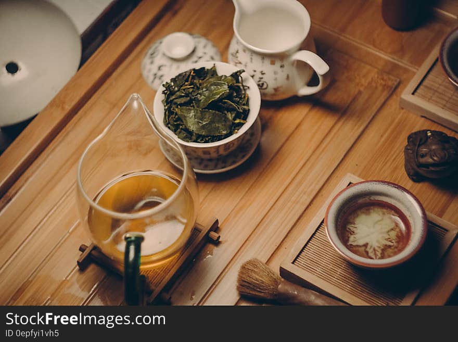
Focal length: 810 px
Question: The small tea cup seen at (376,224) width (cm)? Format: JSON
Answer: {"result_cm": 7.5}

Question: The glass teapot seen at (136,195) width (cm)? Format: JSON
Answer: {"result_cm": 8.8}

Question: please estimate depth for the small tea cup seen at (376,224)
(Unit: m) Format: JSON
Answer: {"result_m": 0.595}

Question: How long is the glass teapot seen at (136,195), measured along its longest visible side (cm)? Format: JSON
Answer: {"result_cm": 15.2}

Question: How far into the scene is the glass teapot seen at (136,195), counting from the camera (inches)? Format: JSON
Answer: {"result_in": 24.1}

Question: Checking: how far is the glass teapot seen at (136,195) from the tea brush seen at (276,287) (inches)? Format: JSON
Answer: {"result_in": 5.0}

